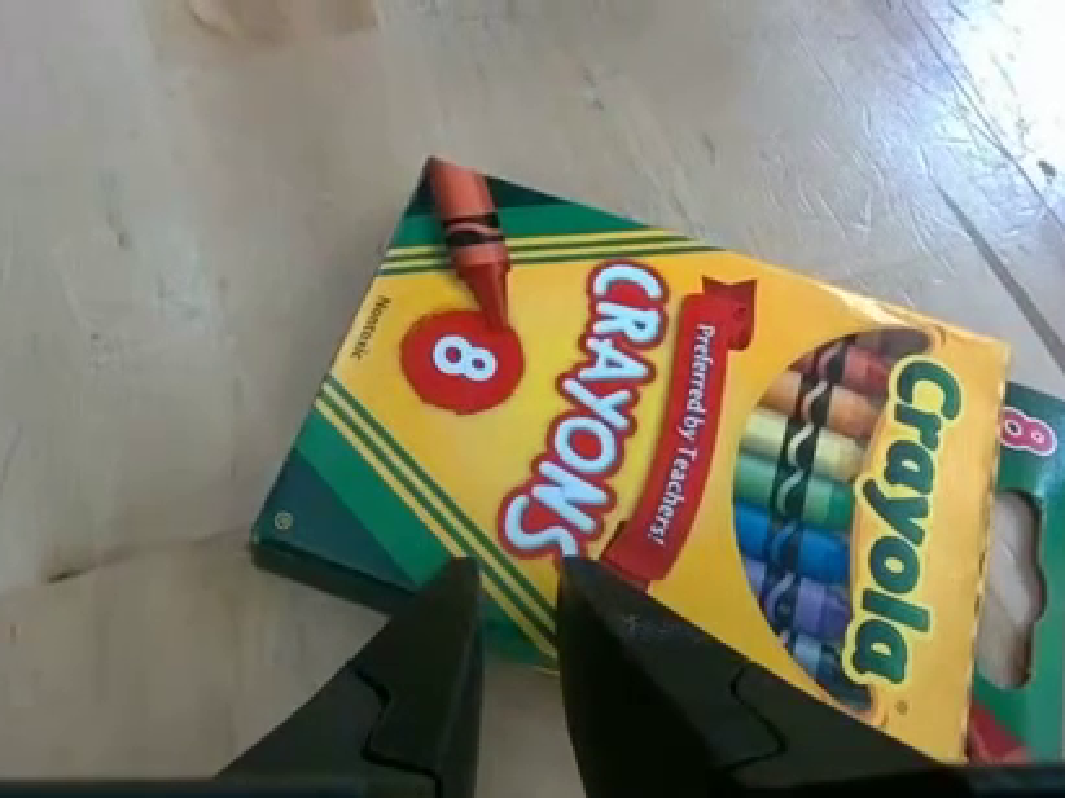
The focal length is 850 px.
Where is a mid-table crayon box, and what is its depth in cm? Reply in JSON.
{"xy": [672, 413], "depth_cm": 12.3}
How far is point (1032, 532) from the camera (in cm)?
12.9
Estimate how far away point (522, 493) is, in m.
0.118
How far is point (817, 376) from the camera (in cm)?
12.7
